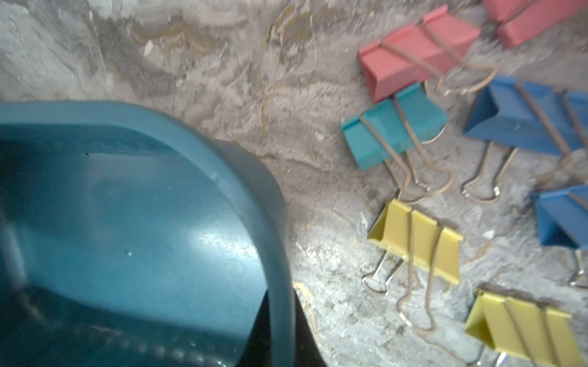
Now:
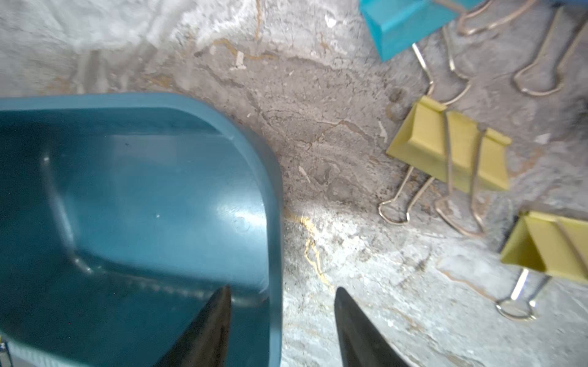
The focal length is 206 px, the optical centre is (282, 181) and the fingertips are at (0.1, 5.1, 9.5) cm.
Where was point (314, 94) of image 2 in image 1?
[307, 188]
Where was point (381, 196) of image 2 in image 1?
[364, 270]
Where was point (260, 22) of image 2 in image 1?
[264, 132]
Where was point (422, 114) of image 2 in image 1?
[392, 214]
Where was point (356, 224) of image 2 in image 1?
[345, 292]
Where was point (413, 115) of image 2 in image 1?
[385, 215]
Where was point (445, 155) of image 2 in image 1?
[408, 254]
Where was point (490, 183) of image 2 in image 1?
[444, 279]
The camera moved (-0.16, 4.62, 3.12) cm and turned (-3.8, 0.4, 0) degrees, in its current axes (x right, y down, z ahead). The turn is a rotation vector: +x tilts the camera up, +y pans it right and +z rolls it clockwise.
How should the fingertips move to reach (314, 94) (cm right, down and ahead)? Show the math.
Match in image 1: (307, 188)
Lens distortion: small
With the camera's turn undone = (307, 188) rotated by (3.8, -0.4, 0) degrees = (306, 174)
Disparity in y = 174 - 94 = 80 px
Pixels from centre = 174 - 181 = -7 px
Depth = (focal length * move down - pixels from centre * move ahead) / disparity = (206 * 4.62 - (-7) * 3.12) / 80 = (951.72 - (-21.84)) / 80 = 973.56 / 80 = 12.2 cm
Right of the camera ~ 1.9 cm
Down from the camera ~ -4.8 cm
Offset = (right, down, depth) - fingertips = (1.9, -4.8, 12.2) - (0.1, 5.1, 9.5) = (1.8, -9.9, 2.7) cm
Between the fingers? no
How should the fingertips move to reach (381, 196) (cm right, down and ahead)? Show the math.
Match in image 1: (364, 270)
Lens distortion: small, but non-square pixels can throw off triangulation
Estimated depth ~ 13.7 cm
Right of the camera = (x - centre x) * depth / focal length = (381 - 282) * 13.7 / 206 = 6.6 cm
Down from the camera = (y - centre y) * depth / focal length = (196 - 181) * 13.7 / 206 = 1.0 cm
Offset = (right, down, depth) - fingertips = (6.6, 1.0, 13.7) - (0.1, 5.1, 9.5) = (6.5, -4.1, 4.2) cm
Between the fingers? no
